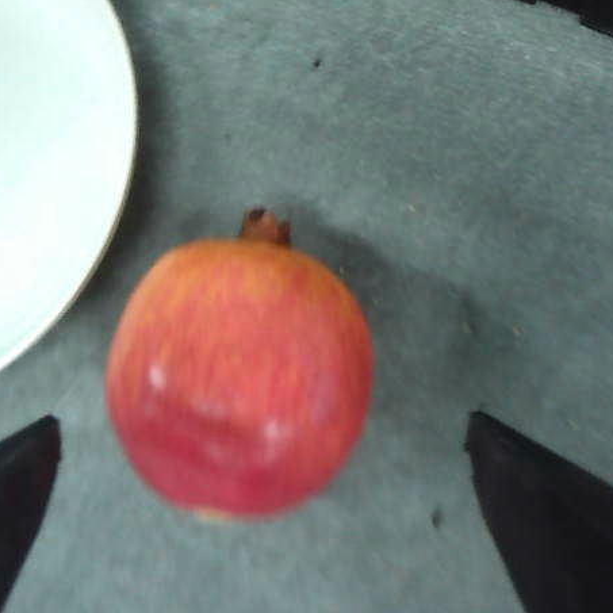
- Teleop here, how wide is the pomegranate so I can set the jaws?
- approximately 7.3 centimeters
- From where this photo was taken, how far away is the pomegranate?
- approximately 14.4 centimeters
